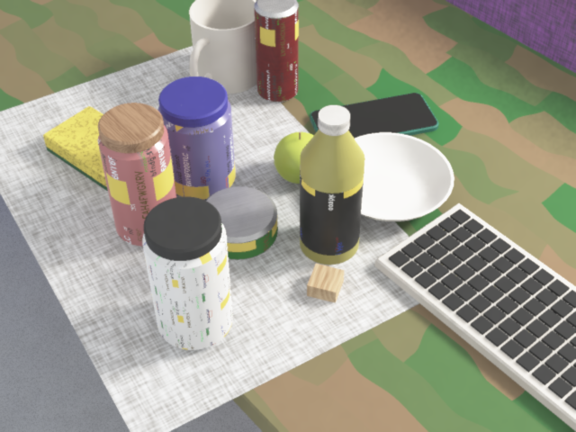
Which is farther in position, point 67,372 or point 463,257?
point 67,372

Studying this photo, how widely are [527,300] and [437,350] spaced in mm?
109

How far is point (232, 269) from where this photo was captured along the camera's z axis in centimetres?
94.7

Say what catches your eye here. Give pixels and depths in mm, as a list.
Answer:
- jar [188,272]: 785 mm
- block [325,283]: 910 mm

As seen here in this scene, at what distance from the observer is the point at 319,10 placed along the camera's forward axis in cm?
129.4

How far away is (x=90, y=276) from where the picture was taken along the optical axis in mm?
941

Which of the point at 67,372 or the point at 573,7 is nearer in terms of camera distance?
the point at 573,7

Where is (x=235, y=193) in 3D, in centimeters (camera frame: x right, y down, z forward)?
(-5.8, -2.5, 97.8)

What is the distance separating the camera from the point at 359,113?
3.656ft

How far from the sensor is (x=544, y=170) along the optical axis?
3.451 feet

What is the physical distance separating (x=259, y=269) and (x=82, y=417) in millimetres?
749

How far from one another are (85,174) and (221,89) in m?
0.205

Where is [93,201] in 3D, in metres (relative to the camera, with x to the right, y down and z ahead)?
(-0.223, -0.017, 1.020)

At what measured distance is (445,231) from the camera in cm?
96.0

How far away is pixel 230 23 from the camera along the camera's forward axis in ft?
3.876

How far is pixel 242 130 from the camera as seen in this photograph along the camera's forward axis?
110.7 centimetres

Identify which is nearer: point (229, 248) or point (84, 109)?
point (229, 248)

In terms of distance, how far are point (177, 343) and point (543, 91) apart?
60.0 centimetres
